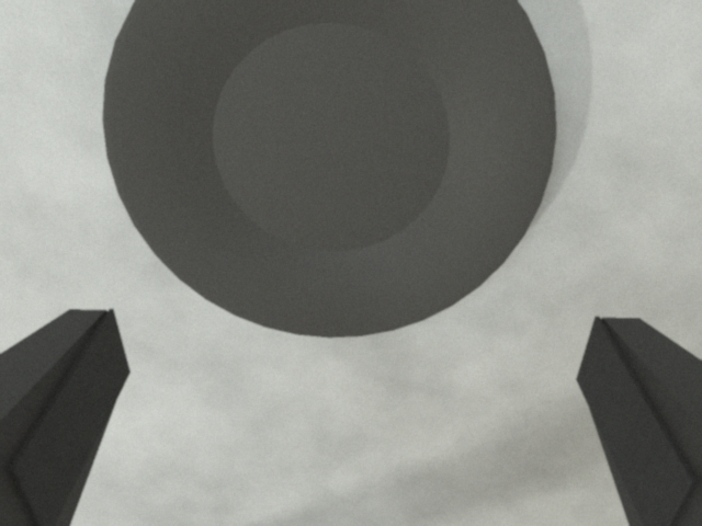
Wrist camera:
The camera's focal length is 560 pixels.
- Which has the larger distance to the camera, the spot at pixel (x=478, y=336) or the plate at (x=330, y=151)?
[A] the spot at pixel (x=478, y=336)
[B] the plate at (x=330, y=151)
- [A] the spot at pixel (x=478, y=336)
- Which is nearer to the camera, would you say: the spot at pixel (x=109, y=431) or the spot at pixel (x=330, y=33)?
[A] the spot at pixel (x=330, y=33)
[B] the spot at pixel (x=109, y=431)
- [A] the spot at pixel (x=330, y=33)
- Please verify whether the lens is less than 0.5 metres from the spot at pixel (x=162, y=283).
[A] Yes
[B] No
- [A] Yes
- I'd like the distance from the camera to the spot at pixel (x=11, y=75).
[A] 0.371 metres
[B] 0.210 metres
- [B] 0.210 metres
